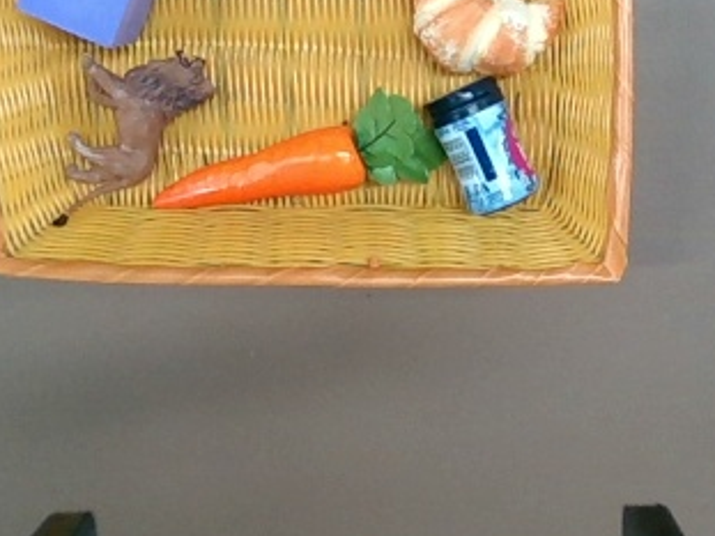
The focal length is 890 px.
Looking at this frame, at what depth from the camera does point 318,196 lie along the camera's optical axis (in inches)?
22.75

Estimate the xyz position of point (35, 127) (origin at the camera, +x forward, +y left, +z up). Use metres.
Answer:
(0.569, 0.202, 0.089)

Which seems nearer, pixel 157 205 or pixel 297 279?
pixel 297 279

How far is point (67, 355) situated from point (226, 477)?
13.7 cm

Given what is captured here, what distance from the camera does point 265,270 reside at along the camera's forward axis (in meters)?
0.54

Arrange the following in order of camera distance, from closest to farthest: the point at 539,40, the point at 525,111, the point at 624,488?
1. the point at 539,40
2. the point at 525,111
3. the point at 624,488

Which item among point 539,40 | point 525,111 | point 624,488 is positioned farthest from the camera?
point 624,488

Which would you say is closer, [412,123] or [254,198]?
[412,123]

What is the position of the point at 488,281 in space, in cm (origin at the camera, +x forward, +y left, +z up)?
(52.8, -7.8, -0.8)

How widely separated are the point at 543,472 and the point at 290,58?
1.077 feet

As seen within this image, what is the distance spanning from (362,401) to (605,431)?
0.17m

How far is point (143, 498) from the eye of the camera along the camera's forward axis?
64.5 cm

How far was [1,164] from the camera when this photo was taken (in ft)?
1.80

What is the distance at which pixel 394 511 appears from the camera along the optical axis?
2.077 feet

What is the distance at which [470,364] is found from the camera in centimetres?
60.6

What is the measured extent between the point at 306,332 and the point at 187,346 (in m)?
0.08

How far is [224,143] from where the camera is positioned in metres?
0.58

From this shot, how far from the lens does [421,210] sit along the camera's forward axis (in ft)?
1.89

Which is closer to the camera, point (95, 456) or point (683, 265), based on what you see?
point (683, 265)

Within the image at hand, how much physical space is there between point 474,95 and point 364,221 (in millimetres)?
108

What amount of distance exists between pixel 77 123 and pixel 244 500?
0.921ft

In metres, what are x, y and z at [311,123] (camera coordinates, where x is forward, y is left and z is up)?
(0.578, 0.030, 0.095)

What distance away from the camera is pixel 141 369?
0.62 m
